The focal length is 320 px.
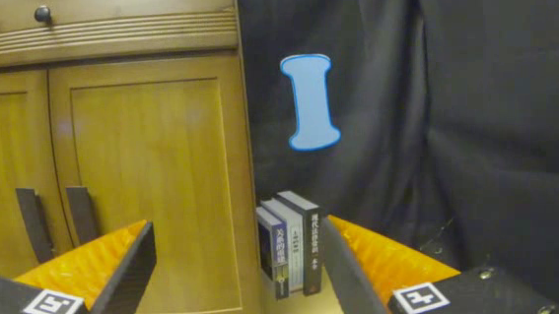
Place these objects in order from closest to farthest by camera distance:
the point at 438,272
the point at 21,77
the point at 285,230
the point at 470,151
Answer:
the point at 438,272
the point at 21,77
the point at 285,230
the point at 470,151

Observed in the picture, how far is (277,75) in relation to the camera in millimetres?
908

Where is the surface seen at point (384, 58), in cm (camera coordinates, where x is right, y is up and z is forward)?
(35.7, 35.1, 96.1)

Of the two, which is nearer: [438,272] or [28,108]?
[438,272]

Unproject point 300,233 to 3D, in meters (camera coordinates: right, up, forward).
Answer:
(0.048, -0.191, 0.669)

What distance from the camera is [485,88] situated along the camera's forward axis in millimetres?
781

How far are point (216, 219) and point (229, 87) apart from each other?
22.0cm

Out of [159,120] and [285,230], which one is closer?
[159,120]

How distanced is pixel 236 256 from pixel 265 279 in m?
0.287

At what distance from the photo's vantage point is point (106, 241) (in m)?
0.127

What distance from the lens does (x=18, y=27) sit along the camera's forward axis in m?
0.318

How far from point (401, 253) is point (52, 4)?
1.758 feet

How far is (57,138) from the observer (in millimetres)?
369

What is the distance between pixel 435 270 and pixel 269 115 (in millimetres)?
839

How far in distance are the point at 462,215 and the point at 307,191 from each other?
53.9 centimetres

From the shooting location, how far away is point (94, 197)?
39.9 centimetres

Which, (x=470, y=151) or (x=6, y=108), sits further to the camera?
(x=470, y=151)

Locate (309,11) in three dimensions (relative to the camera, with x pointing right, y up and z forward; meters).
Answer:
(0.108, 0.518, 0.902)

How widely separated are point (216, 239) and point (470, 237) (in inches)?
33.85

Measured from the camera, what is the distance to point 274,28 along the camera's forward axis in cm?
88.0

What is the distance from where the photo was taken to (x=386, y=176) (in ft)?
3.443

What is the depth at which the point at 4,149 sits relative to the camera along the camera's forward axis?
1.148ft

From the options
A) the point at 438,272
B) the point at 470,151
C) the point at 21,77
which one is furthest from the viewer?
the point at 470,151
